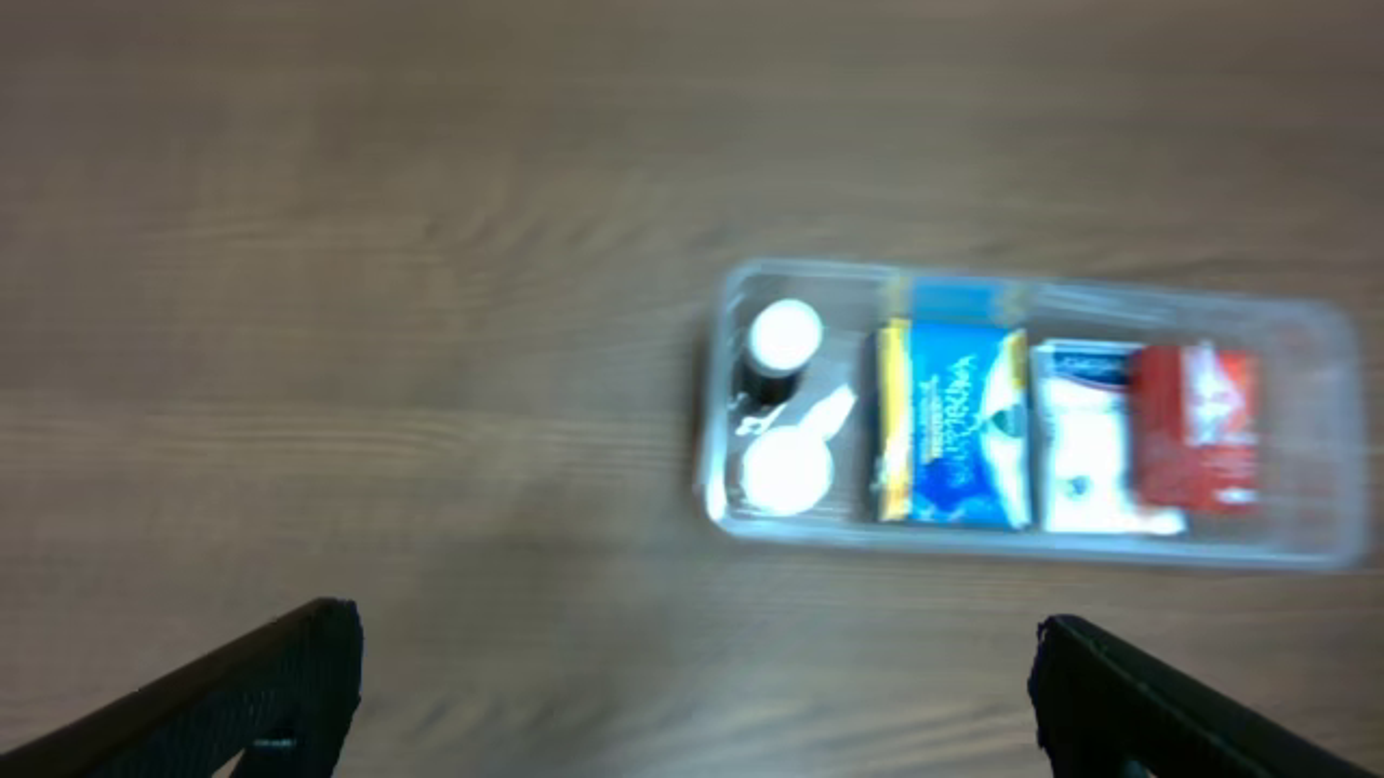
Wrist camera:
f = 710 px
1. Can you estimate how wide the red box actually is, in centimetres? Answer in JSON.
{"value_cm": 7}
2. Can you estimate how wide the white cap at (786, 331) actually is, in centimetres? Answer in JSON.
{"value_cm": 3}
